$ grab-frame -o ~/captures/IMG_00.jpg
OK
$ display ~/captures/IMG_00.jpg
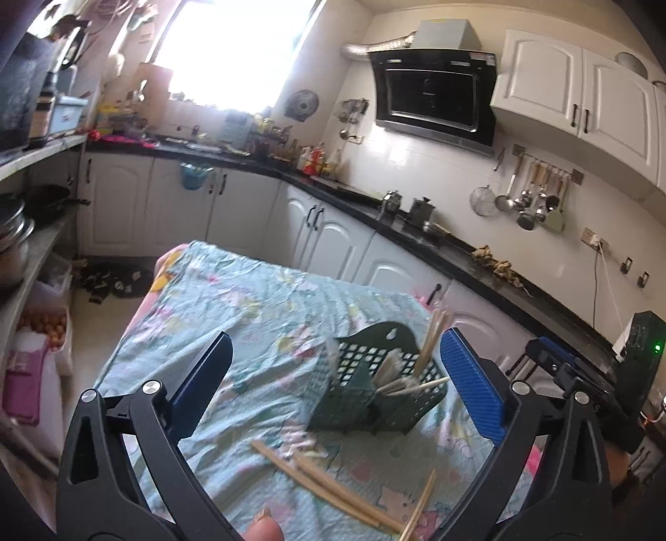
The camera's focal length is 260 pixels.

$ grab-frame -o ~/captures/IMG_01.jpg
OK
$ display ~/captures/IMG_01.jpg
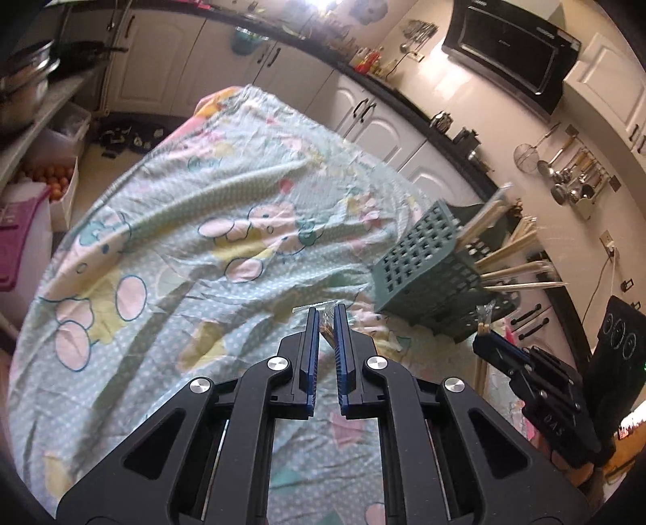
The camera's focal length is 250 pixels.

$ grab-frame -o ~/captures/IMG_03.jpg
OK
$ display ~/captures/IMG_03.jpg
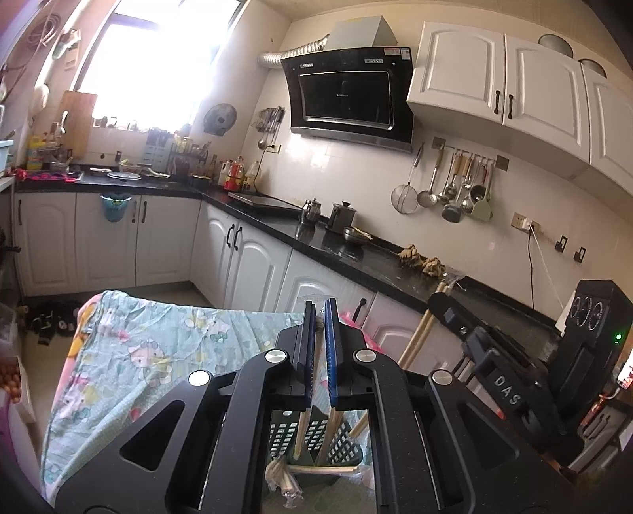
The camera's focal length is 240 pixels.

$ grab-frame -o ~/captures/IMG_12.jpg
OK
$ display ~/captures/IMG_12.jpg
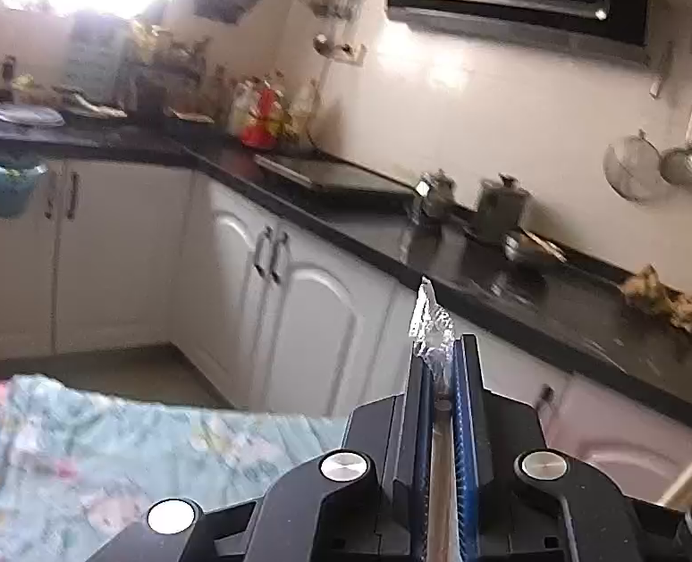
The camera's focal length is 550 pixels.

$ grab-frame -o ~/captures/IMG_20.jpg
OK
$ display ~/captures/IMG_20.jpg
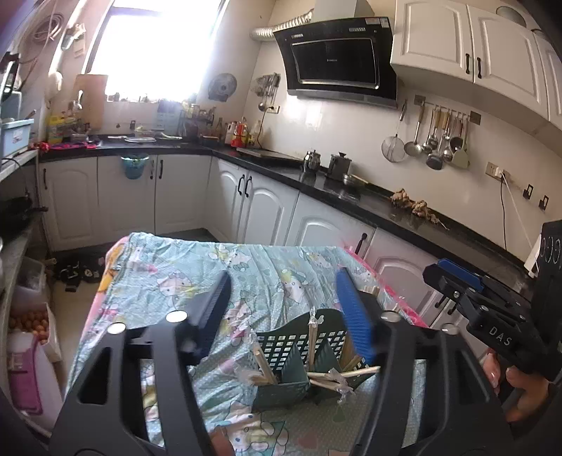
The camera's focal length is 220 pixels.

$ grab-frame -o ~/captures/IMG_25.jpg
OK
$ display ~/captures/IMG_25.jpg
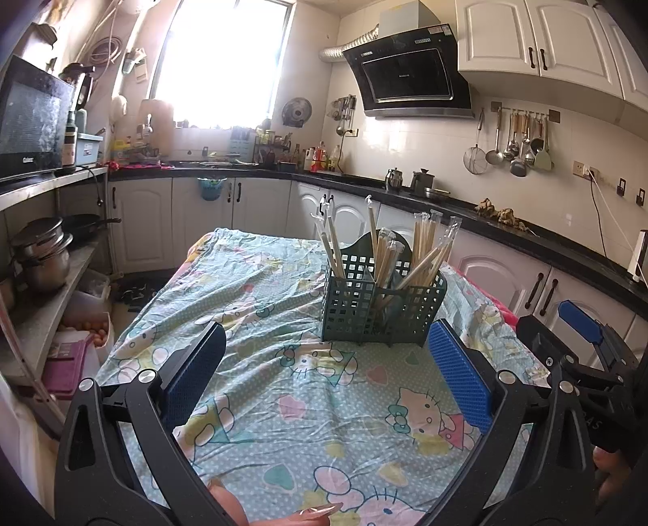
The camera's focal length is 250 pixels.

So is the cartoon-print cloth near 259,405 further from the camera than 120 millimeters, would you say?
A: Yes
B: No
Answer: A
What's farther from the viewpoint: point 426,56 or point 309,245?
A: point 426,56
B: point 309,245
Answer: A
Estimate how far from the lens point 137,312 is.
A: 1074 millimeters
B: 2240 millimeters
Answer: A
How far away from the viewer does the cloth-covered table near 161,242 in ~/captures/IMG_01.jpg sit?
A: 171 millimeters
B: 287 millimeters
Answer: A
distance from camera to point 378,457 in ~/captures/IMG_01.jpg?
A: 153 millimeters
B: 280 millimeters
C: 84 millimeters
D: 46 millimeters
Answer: A
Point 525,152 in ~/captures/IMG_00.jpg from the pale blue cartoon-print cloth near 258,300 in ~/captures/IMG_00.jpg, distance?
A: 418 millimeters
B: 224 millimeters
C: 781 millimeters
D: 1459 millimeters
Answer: D
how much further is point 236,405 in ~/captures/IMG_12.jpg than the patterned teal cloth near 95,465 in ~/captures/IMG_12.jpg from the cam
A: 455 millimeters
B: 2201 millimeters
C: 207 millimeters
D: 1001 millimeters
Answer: D
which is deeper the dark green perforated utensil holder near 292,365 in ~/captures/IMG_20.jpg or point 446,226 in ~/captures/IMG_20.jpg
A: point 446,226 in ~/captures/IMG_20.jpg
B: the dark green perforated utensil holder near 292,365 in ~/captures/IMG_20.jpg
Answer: A
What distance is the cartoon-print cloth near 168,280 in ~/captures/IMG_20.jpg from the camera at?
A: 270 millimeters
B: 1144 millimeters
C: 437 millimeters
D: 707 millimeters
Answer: C
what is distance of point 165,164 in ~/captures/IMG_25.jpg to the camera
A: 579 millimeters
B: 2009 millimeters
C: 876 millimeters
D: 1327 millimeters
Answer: D
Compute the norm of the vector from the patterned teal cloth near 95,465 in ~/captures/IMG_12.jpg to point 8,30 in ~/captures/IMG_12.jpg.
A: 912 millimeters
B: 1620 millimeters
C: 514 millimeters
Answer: B
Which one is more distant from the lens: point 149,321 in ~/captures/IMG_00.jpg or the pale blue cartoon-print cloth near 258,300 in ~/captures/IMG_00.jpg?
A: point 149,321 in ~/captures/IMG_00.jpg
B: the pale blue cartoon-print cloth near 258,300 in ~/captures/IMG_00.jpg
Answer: B
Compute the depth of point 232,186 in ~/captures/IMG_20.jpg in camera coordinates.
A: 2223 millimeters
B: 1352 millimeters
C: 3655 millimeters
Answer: B
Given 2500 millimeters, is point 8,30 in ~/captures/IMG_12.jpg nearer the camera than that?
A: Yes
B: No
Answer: A
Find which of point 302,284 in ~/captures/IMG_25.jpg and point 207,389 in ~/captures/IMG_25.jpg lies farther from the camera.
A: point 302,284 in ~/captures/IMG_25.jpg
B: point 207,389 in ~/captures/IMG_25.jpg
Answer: A
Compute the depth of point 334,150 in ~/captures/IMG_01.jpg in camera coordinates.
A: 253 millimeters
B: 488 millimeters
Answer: B
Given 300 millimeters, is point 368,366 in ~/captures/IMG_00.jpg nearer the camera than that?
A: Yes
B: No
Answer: B
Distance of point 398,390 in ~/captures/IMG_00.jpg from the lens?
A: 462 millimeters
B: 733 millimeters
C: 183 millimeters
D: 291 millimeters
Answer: D
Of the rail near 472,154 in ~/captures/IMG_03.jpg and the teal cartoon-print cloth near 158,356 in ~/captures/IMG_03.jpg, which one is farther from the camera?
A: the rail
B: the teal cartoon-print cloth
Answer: A
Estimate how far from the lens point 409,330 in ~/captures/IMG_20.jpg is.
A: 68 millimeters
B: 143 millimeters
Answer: A
